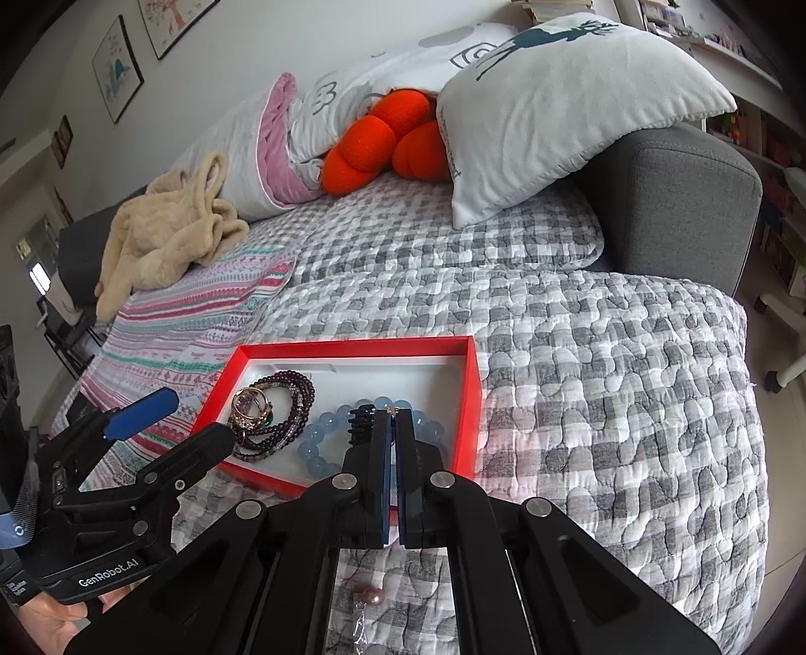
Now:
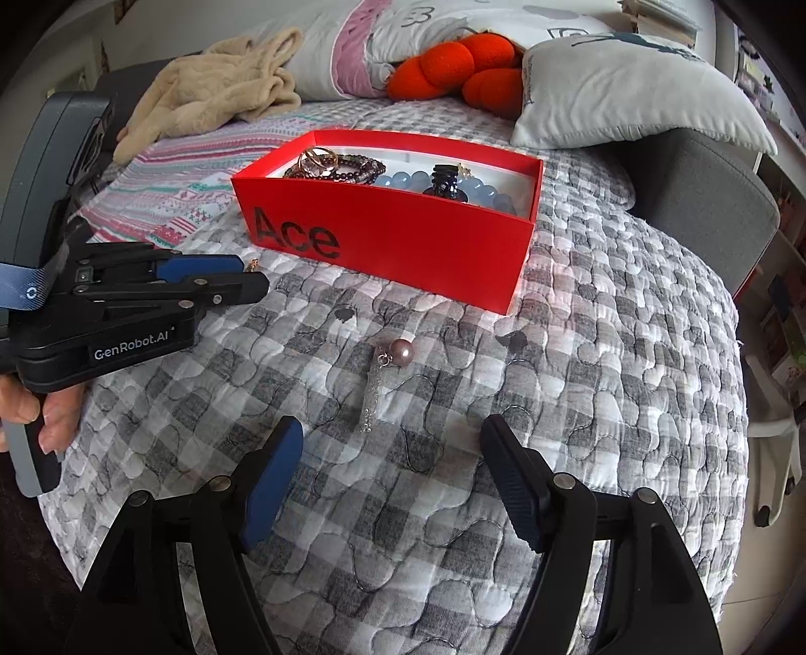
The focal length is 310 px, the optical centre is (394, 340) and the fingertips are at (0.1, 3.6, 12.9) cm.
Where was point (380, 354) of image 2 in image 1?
[357, 601]
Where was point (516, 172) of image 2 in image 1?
[445, 356]
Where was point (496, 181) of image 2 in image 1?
[424, 383]
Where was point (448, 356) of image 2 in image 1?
[415, 588]
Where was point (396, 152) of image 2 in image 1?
[321, 363]
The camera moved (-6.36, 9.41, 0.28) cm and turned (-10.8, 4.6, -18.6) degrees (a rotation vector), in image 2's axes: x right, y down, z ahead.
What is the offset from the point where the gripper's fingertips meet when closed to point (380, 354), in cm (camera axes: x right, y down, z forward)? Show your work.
Same point in image 1: (357, 601)
Lens distortion: too large to triangulate
Depth ~ 14.3 cm
Right of the camera = (x - centre x) * depth / focal length = (380 - 394) * 14.3 / 310 = -0.6 cm
Down from the camera = (y - centre y) * depth / focal length = (354 - 340) * 14.3 / 310 = 0.6 cm
From the fingertips = (right, down, depth) - fingertips = (-0.6, 0.6, 14.3) - (0.1, 3.6, 12.9) = (-0.7, -3.0, 1.4) cm
Would closing now pinch that exact spot? no
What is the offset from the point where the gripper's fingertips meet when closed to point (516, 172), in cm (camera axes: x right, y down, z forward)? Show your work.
Same point in image 1: (445, 356)
Lens distortion: too large to triangulate
Depth ~ 17.0 cm
Right of the camera ~ 8.0 cm
Down from the camera ~ -11.0 cm
From the fingertips = (right, down, depth) - fingertips = (8.0, -11.0, 17.0) - (0.1, 3.6, 12.9) = (7.9, -14.6, 4.1) cm
Would closing now pinch that exact spot? no
